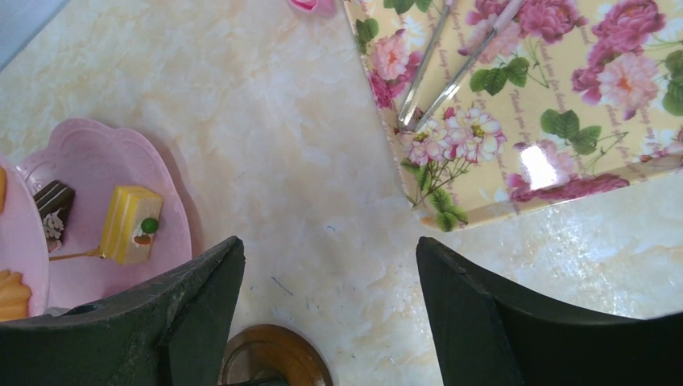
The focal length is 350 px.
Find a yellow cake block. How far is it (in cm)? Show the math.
Pixel: (131, 224)
Edge pixels: (121, 264), (141, 187)
Span in the image = √((141 - 121)² + (264 - 187)²) = 80 px
Physical span ≈ 7.0 cm
Depth = focal length · physical span / span in the image = 350 · 7.0 / 80 = 30.6 cm
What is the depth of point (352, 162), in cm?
26.7
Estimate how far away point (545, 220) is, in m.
0.22
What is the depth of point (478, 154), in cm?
23.4
